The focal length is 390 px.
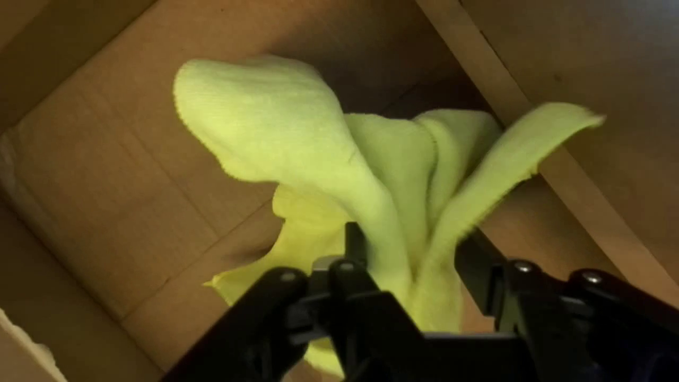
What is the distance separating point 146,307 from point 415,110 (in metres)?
0.267

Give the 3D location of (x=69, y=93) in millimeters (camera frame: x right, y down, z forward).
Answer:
(-208, -76, 297)

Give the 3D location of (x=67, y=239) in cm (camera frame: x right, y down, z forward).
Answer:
(-21.9, 3.7, 31.1)

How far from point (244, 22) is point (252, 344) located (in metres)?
0.262

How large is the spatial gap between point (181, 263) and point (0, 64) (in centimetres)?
17.3

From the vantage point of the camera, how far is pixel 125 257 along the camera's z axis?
1.024ft

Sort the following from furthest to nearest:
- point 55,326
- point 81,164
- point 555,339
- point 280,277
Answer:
point 81,164
point 55,326
point 280,277
point 555,339

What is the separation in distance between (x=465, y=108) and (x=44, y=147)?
327 millimetres

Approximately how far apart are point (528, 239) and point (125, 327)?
0.332 m

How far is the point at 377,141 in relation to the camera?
175 millimetres

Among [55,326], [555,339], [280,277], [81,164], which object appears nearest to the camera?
[555,339]

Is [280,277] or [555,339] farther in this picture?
[280,277]

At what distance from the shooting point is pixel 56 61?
269 mm

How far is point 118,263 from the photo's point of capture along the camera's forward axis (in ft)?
1.026

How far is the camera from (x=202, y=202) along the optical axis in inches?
12.08

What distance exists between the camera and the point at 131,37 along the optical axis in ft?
0.956

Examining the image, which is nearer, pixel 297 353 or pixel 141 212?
pixel 297 353

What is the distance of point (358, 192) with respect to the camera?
0.518 feet

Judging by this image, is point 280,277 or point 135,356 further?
point 135,356

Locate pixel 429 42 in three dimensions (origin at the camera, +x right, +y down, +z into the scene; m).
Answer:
(0.065, -0.112, 0.289)

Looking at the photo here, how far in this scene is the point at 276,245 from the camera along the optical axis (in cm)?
28.4

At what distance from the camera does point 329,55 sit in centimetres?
29.1
